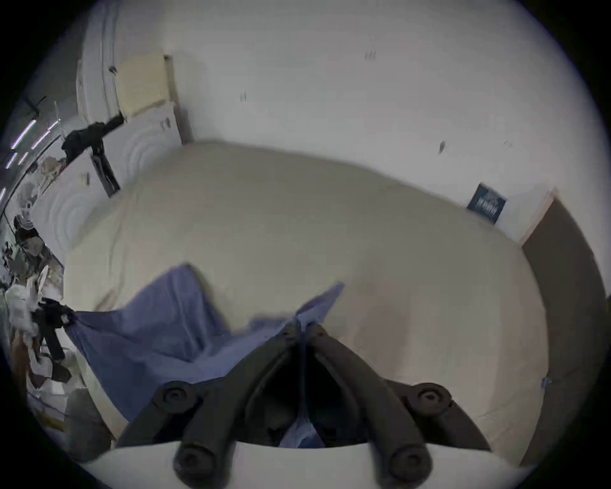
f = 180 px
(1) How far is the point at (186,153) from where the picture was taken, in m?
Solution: 0.86 m.
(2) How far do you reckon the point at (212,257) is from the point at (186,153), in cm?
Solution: 92 cm.
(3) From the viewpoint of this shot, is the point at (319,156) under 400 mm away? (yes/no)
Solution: No.
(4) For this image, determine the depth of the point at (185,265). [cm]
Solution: 34 cm.
